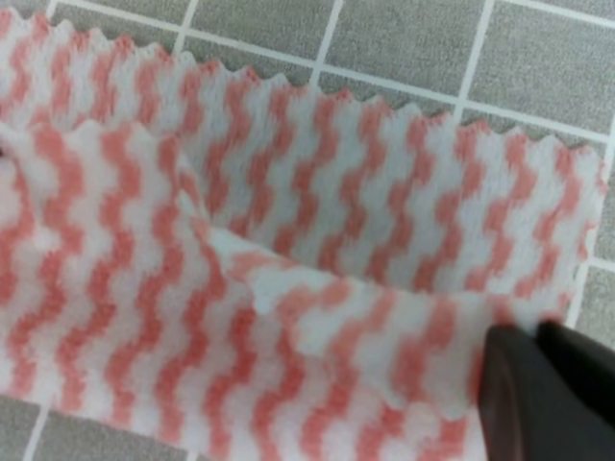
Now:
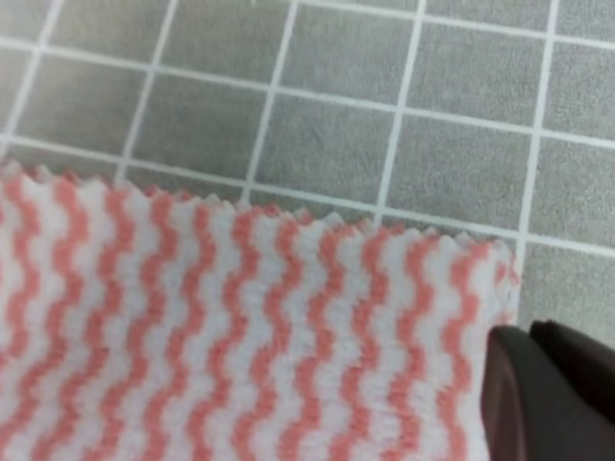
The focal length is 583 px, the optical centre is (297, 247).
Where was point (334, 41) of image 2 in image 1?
out of view
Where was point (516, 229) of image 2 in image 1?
[607, 133]
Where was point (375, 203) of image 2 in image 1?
[456, 94]
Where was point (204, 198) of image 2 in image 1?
[270, 77]
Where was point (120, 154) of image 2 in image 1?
[179, 23]
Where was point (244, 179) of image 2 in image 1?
[314, 59]
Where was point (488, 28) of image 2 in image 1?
out of view
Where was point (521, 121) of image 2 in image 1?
out of view
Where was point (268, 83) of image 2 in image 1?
out of view
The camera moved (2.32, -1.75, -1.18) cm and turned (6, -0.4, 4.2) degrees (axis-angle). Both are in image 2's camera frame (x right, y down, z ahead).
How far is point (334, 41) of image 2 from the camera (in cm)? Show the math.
Match in image 1: out of view, so can't triangulate
Estimated depth ≈ 22.9 cm
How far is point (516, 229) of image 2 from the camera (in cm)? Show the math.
Match in image 1: (607, 133)
Lens distortion: small
With the camera's turn undone = (607, 133) rotated by (-6, 0.4, -4.2) degrees = (600, 173)
Disparity in x = 600 - 516 = 84 px
Pixels from centre = 600 - 297 = 303 px
Depth = (focal length · move right - pixels from centre · move ahead) / disparity = (583 · 2.32 - 303 · (-1.18)) / 84 = (1352.56 - (-357.54)) / 84 = 1710.1 / 84 = 20.4 cm
